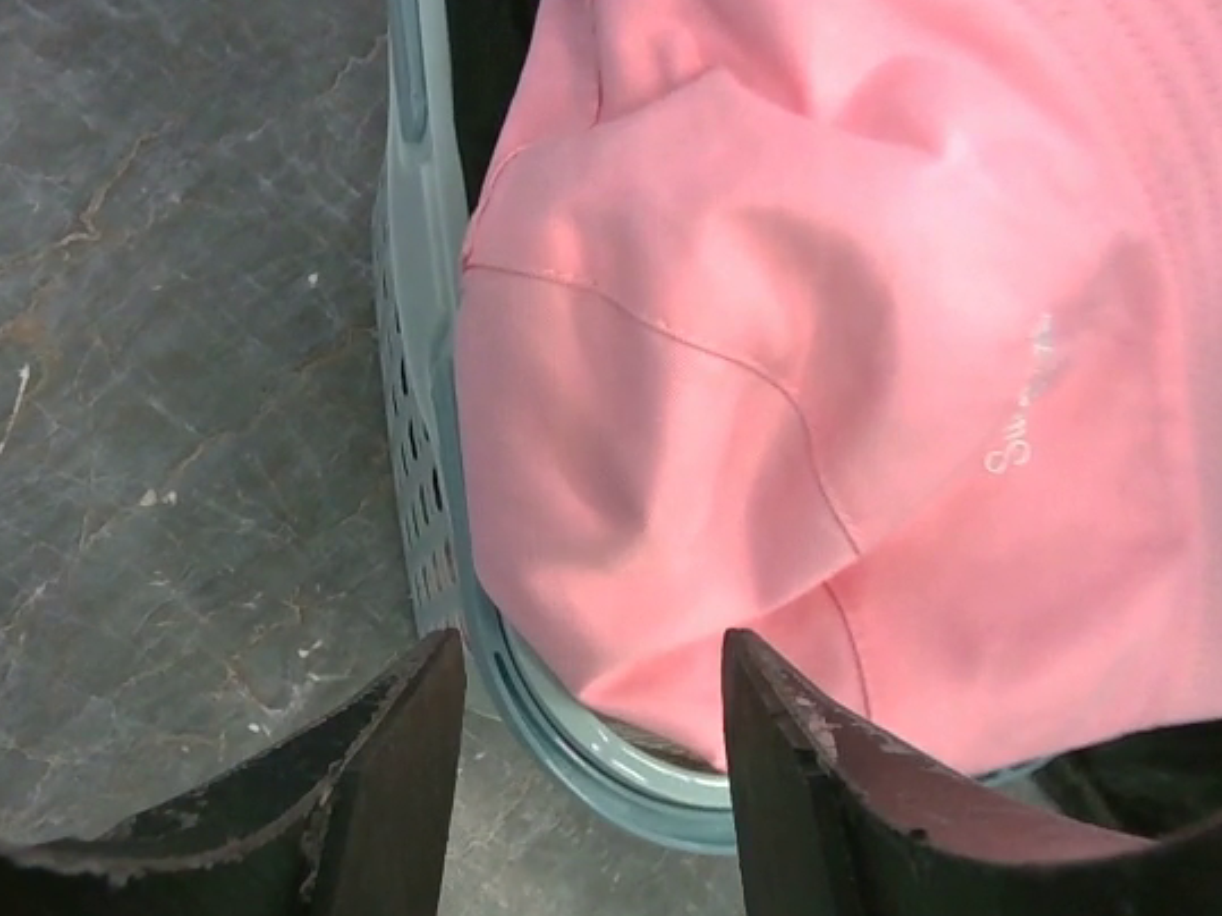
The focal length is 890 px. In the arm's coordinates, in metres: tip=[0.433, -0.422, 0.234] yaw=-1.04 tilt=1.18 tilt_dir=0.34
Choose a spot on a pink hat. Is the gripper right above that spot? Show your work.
Pink hat: pixel (889, 307)
Spot straight below the gripper: (512, 669)
Error right in the picture ≈ 0.039 m
Error up in the picture ≈ 0.053 m
Picture right, in the arm's axes = (cos(yaw), sin(yaw)) = (cos(-1.04), sin(-1.04)) = (0.506, -0.862)
Picture up, in the arm's axes = (-sin(yaw), cos(yaw)) = (0.862, 0.506)
Move = error right · picture right + error up · picture up = 0.039 · (0.506, -0.862) + 0.053 · (0.862, 0.506) = (0.065, -0.007) m
New position = tip + move = (0.433, -0.422) + (0.065, -0.007) = (0.498, -0.429) m
Distance to move = √(0.065² + (-0.007)²) = 0.065 m
Lined up (within 0.02 m)? 0.065 ≥ 0.02, so no
